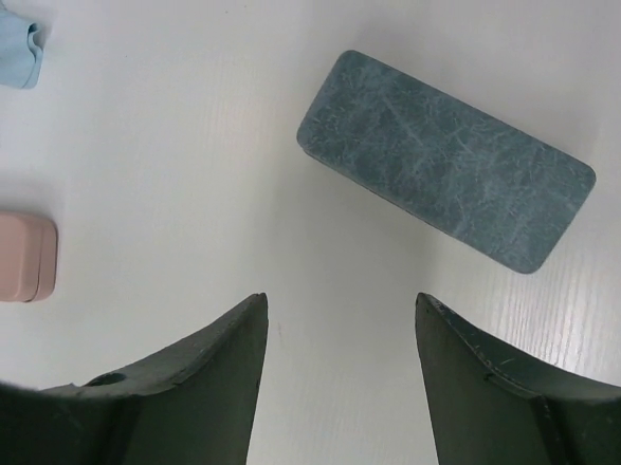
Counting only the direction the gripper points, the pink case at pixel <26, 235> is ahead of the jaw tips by 129 mm.
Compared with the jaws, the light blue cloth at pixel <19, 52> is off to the left.
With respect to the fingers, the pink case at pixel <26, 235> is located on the left.
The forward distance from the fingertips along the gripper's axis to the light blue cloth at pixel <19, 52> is 262 mm.
